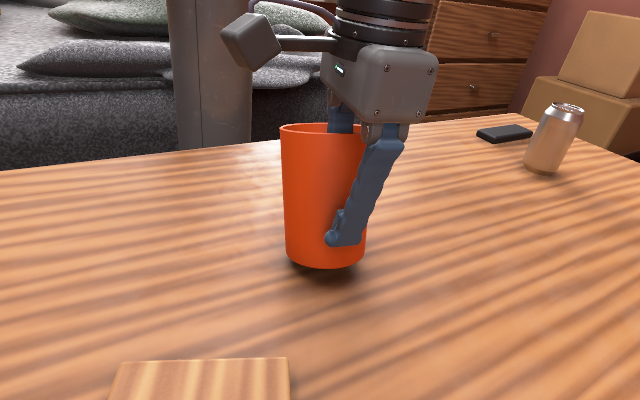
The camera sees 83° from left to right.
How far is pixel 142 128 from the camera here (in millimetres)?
1079

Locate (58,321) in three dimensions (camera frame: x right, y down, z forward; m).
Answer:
(-0.211, 0.098, 0.294)

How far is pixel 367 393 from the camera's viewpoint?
0.906 feet

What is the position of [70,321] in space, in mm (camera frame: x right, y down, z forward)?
(-202, 98, 295)

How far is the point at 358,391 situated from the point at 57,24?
75.55 inches

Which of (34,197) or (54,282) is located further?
(34,197)

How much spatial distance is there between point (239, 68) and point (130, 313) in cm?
48.7

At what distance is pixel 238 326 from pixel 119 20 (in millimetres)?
1355

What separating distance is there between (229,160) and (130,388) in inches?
14.43

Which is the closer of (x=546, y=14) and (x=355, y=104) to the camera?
(x=355, y=104)

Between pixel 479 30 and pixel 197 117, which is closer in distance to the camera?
pixel 197 117

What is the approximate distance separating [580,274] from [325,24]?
4.814ft

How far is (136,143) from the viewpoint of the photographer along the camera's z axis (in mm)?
1088

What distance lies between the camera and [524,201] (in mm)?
567

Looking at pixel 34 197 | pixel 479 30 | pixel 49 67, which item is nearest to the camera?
pixel 34 197

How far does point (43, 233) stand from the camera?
375mm

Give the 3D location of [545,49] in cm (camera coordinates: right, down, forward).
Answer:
(155.6, -103.8, 251.8)

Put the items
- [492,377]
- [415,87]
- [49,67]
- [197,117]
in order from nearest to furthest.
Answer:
[415,87] → [492,377] → [197,117] → [49,67]

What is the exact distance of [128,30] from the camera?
1.349m

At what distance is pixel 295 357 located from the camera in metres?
0.294

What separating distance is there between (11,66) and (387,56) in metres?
1.256

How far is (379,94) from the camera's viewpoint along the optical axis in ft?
0.726

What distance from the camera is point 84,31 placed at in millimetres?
1497
